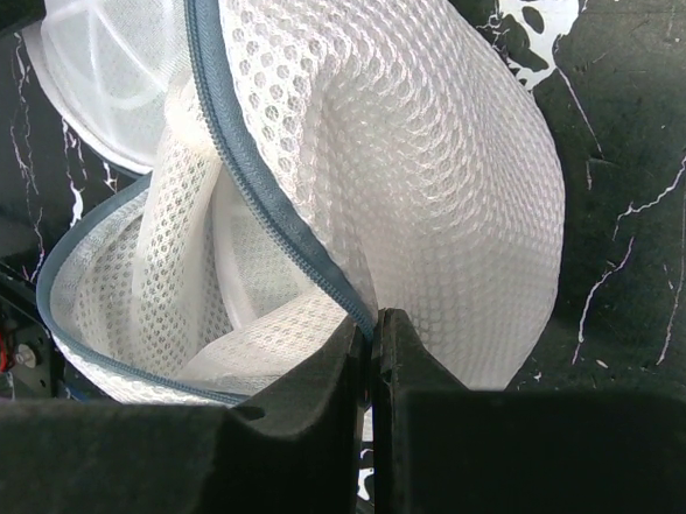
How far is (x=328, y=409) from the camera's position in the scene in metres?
0.08

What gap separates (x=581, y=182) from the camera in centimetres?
16.6

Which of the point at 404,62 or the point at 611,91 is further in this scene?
the point at 611,91

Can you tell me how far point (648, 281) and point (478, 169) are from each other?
0.08m

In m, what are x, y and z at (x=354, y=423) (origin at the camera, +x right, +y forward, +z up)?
(0.002, 0.104, -0.034)

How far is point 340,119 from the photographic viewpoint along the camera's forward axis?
121 millimetres

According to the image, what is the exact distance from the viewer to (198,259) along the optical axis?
20.1 cm

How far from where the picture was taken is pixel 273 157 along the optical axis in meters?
0.11

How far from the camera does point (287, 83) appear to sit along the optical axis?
11.3cm

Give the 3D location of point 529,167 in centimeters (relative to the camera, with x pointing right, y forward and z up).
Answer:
(6.1, 16.1, 3.0)

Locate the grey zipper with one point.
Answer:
(257, 180)

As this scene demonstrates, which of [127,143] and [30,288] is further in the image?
[30,288]

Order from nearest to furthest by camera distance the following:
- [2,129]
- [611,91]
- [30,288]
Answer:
[611,91], [2,129], [30,288]

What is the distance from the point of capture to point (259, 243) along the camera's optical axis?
21.9 cm

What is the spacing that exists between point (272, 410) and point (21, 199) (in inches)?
13.30

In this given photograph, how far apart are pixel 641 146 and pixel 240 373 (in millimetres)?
149

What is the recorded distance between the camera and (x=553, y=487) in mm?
30

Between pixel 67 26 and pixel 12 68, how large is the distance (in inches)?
3.52
